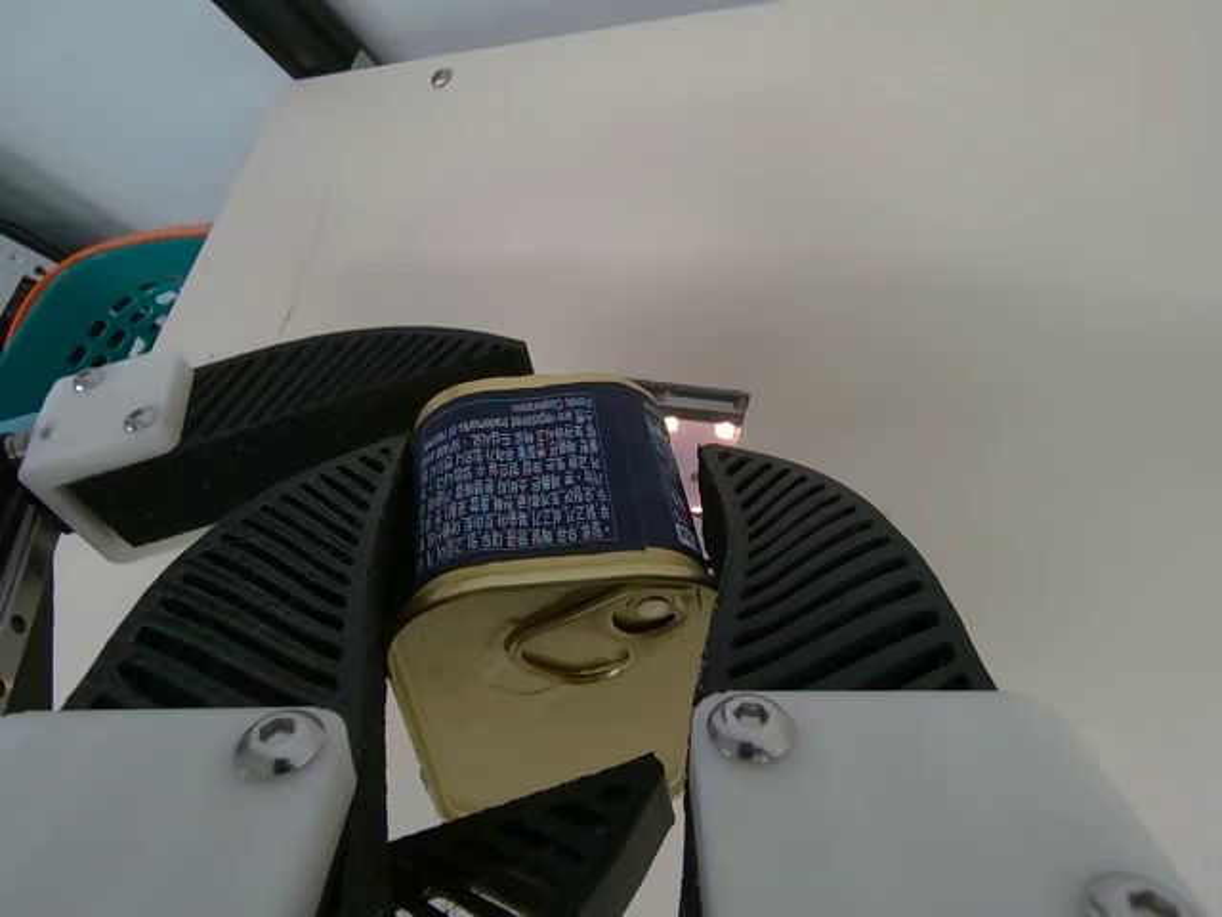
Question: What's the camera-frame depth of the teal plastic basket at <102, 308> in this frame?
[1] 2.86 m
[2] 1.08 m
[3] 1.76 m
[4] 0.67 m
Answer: [4] 0.67 m

